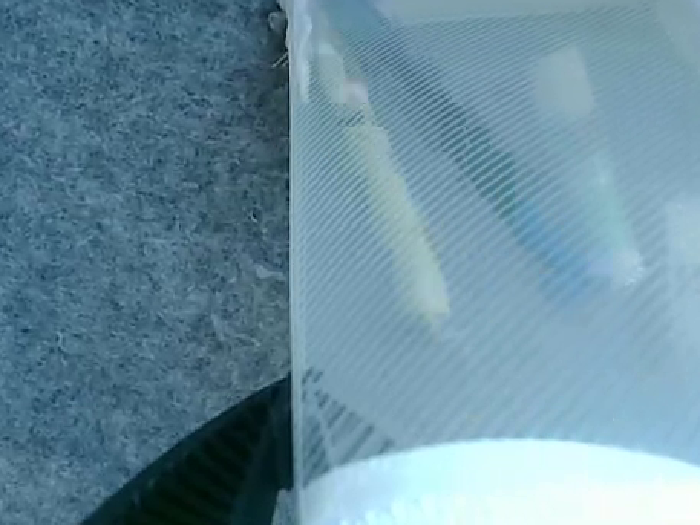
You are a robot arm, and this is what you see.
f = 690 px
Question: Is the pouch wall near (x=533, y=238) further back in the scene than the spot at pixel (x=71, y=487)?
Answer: No

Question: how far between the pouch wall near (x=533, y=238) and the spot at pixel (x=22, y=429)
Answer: Roughly 212 millimetres

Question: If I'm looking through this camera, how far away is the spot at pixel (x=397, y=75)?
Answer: Roughly 220 millimetres

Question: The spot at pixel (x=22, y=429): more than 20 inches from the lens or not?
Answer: No

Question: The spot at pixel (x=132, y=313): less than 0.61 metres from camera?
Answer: Yes

